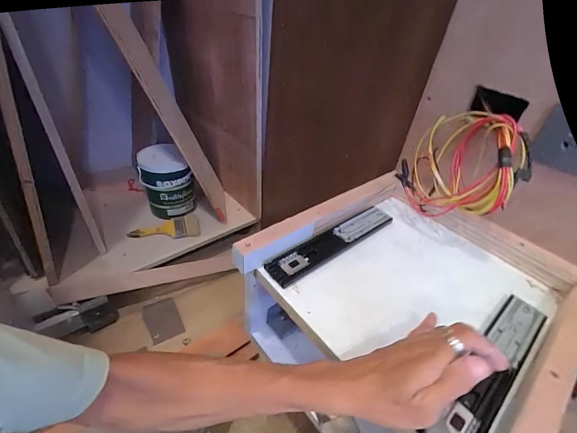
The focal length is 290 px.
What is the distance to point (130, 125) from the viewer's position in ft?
3.853

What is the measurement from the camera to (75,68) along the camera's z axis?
0.965m

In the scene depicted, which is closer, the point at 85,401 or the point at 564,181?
the point at 85,401

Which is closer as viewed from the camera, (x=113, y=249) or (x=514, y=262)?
(x=514, y=262)

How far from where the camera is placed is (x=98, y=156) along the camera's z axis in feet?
4.480

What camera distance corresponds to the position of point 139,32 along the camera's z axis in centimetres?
87.7

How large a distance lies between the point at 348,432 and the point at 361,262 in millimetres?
247

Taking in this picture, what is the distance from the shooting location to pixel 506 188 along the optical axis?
0.384m

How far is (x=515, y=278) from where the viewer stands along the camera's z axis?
0.438 meters

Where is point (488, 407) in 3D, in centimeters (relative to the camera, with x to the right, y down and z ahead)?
(20.1, 19.2, 29.5)

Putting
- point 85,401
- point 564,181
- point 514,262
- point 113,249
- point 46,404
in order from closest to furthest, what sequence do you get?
point 46,404 → point 85,401 → point 564,181 → point 514,262 → point 113,249

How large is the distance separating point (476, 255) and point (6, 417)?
1.888 ft

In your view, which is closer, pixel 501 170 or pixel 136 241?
pixel 501 170

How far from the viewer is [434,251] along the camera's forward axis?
47.0 cm

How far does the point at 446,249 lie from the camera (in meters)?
0.477

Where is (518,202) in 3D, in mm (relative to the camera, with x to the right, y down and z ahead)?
(355, -22, 452)

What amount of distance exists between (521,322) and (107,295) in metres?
0.937

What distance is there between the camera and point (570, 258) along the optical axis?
0.431 meters

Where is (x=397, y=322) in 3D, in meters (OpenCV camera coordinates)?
(0.137, 0.133, 0.369)

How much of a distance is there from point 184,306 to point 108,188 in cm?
60.4

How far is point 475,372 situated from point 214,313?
0.857 m

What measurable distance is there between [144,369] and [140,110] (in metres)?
1.019

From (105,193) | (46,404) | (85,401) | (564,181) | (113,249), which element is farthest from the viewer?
(105,193)
